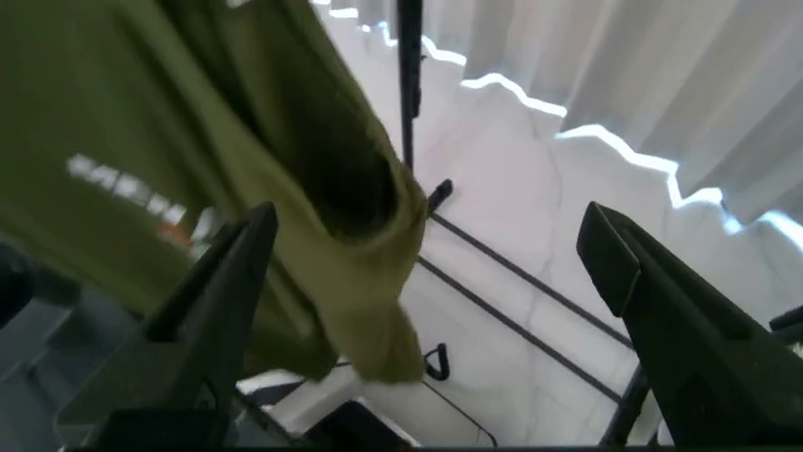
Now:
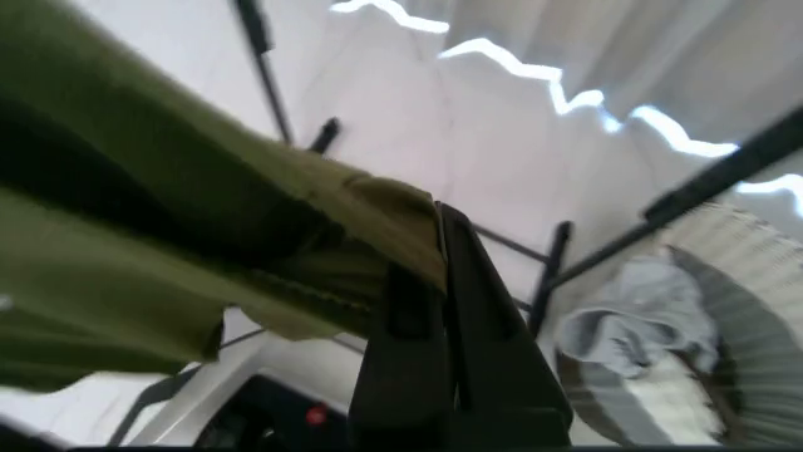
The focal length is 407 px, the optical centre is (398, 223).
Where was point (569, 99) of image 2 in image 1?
[685, 195]
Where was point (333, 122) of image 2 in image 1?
[446, 184]
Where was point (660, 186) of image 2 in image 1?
[789, 299]
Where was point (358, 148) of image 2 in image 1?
[465, 212]
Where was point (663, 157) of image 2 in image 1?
[794, 268]
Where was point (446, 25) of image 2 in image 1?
[564, 110]
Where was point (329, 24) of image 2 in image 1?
[456, 96]
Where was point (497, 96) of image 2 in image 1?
[609, 180]
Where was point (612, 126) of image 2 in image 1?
[735, 226]
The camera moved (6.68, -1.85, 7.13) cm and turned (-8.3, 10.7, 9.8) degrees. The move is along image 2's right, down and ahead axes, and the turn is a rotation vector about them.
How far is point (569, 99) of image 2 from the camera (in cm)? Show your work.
Match in image 1: (685, 195)
Lens distortion: small
Corrected for the turn = (685, 195) rotated by (8.3, -10.7, -9.8) degrees = (577, 102)
Parallax in x = 577 - 569 = 8 px, too small to triangulate
Estimated depth ~ 124.7 cm
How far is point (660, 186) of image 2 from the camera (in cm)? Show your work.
Match in image 1: (789, 299)
Lens distortion: too large to triangulate
Estimated depth ~ 117.6 cm
